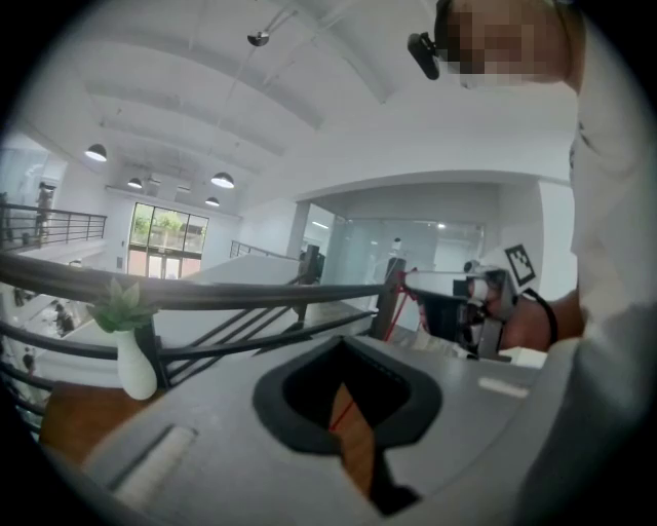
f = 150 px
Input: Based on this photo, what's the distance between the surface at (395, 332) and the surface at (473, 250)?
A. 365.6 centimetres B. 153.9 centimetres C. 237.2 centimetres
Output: C
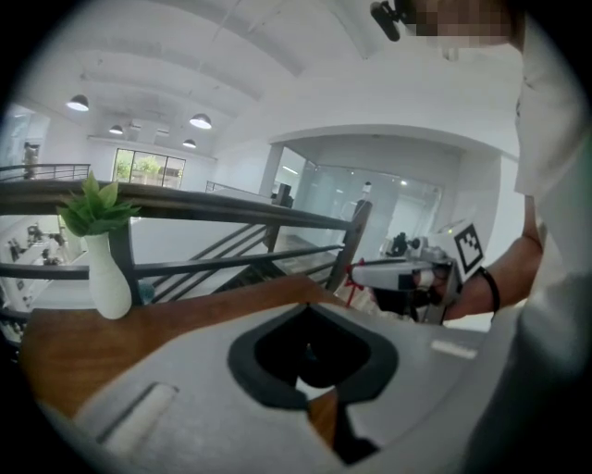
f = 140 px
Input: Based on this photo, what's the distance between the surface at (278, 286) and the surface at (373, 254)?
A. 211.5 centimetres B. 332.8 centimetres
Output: B
